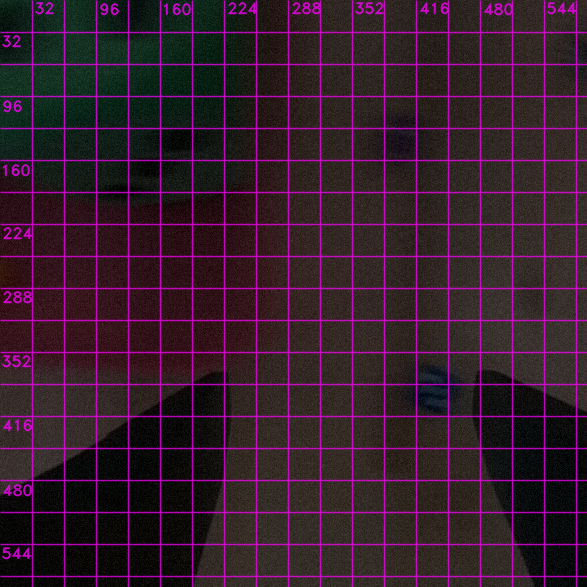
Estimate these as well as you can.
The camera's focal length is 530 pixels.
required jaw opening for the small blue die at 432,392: 2 centimetres
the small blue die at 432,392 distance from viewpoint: 17 centimetres
